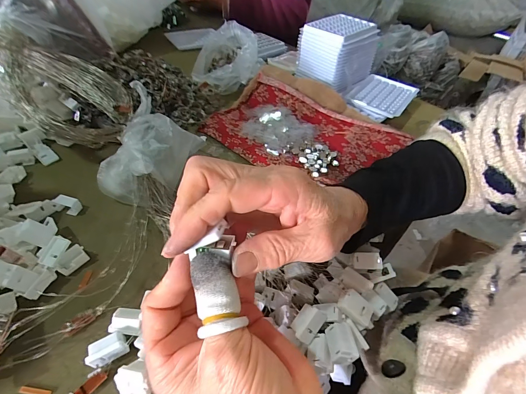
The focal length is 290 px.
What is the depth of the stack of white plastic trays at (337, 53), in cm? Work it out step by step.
Edge pixels: (297, 45), (378, 44)
Physical size ≈ 15.4 cm
Size in pixels = √((378 − 297)² + (45 − 44)²) = 81 px
Depth = focal length × physical size / size in pixels = 290 × 15.4 / 81 = 55.1 cm
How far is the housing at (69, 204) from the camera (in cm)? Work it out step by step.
Edge pixels: (58, 195), (79, 213)
Physical size ≈ 3.1 cm
Size in pixels = √((79 − 58)² + (213 − 195)²) = 28 px
Depth = focal length × physical size / size in pixels = 290 × 3.1 / 28 = 32.1 cm
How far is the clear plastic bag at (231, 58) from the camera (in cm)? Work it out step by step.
Edge pixels: (249, 29), (216, 91)
Physical size ≈ 12.7 cm
Size in pixels = √((249 − 216)² + (91 − 29)²) = 70 px
Depth = focal length × physical size / size in pixels = 290 × 12.7 / 70 = 52.6 cm
